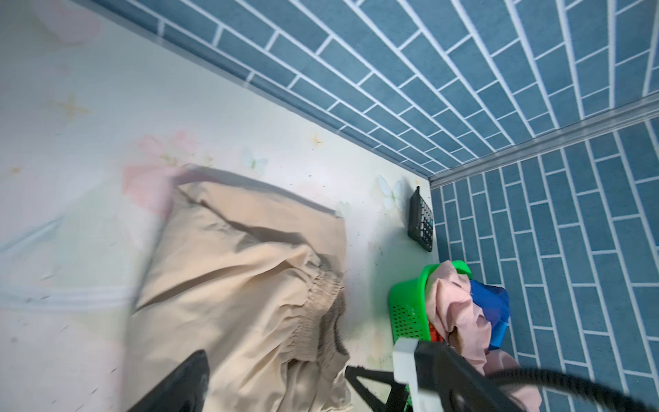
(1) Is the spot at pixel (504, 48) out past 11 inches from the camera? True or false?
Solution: true
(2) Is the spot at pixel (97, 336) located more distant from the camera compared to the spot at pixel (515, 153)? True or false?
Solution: false
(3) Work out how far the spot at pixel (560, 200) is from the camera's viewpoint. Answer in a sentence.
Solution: Looking through the camera, the spot at pixel (560, 200) is about 22.1 inches away.
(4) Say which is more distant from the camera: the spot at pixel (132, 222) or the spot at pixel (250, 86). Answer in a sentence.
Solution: Seen from the camera, of the spot at pixel (132, 222) and the spot at pixel (250, 86) the further one is the spot at pixel (250, 86).
